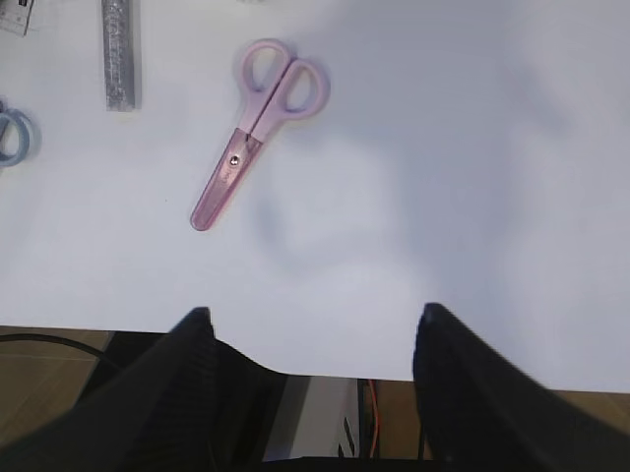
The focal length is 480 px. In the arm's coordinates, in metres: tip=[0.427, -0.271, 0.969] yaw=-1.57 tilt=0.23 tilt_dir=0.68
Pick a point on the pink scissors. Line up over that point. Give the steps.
Pink scissors: pixel (251, 123)
Where the gripper would land: (349, 189)
Gap right in the image ≈ -0.059 m
Gap up in the image ≈ 0.038 m
Image right, in the arm's axes = (cos(yaw), sin(yaw)) = (cos(-1.57), sin(-1.57)) = (0.001, -1.000)
Image up, in the arm's axes = (-sin(yaw), cos(yaw)) = (1.000, 0.001)
Move = gap right * image right + gap up * image up = -0.059 * (0.001, -1.000) + 0.038 * (1.000, 0.001) = (0.038, 0.059) m
Target = tip + move = (0.427, -0.271) + (0.038, 0.059) = (0.465, -0.212) m
Distance to move = sqrt(0.038^2 + 0.059^2) = 0.070 m
Already lined up (within 0.02 m)? 0.070 >= 0.02, so no
